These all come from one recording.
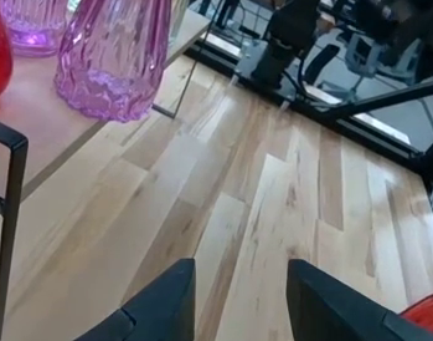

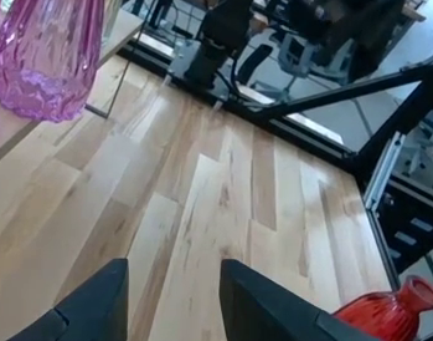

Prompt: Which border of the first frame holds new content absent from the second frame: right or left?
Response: Left

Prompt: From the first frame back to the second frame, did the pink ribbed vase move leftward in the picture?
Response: Yes

